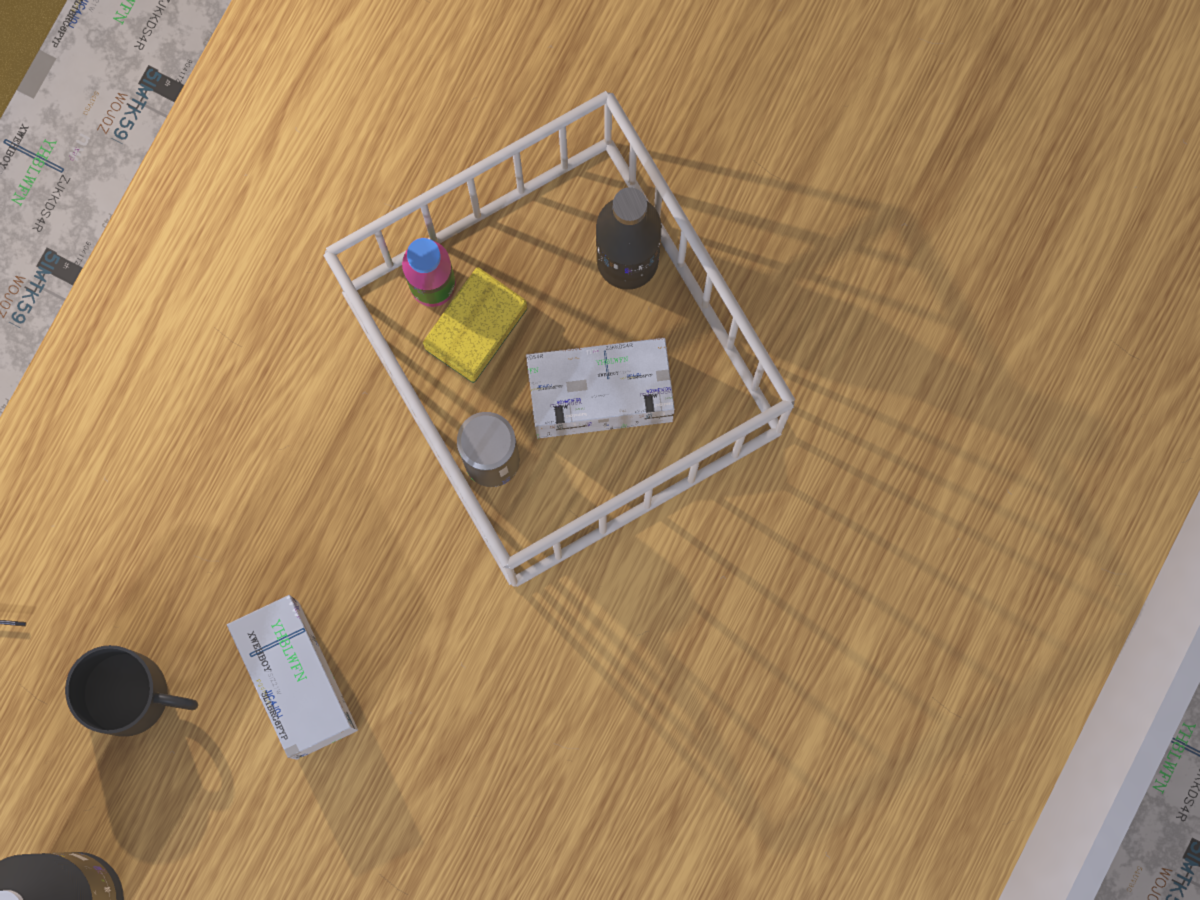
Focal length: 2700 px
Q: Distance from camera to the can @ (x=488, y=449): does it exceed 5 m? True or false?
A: False.
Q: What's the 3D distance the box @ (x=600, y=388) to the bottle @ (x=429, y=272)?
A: 0.19 m.
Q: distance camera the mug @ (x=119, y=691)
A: 2.54 m.
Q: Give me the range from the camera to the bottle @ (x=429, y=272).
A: 2.48 m.
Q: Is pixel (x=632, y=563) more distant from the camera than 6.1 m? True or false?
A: False.
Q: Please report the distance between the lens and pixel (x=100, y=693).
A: 2.54 m.
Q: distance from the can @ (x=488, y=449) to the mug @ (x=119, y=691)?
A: 0.43 m.
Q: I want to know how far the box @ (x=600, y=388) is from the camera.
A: 2.50 m.
